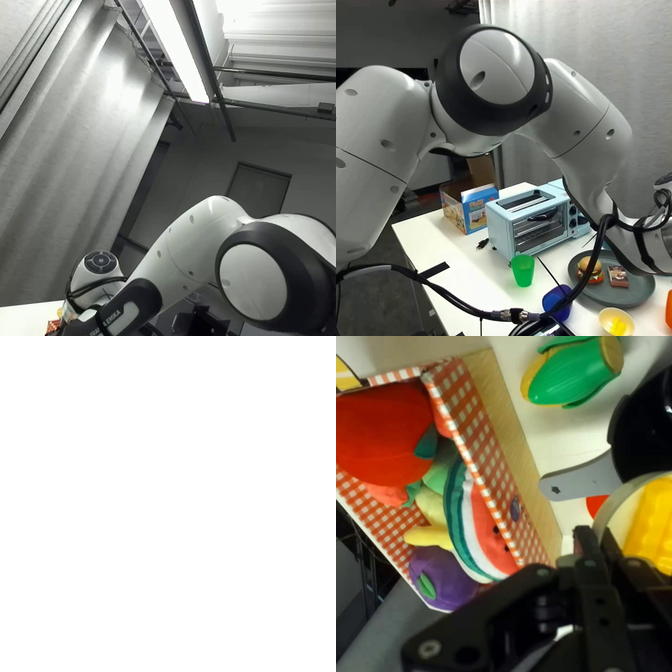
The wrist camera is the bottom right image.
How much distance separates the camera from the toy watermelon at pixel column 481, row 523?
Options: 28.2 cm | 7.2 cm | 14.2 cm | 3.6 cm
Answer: 28.2 cm
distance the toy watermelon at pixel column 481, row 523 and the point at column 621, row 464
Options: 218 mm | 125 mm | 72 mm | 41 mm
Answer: 125 mm
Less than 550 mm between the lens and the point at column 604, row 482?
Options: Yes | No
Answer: Yes
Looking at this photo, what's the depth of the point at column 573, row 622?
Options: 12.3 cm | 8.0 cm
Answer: 12.3 cm
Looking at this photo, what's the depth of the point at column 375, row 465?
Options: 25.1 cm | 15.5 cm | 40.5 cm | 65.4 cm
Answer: 25.1 cm
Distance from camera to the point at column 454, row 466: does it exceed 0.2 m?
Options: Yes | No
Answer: Yes
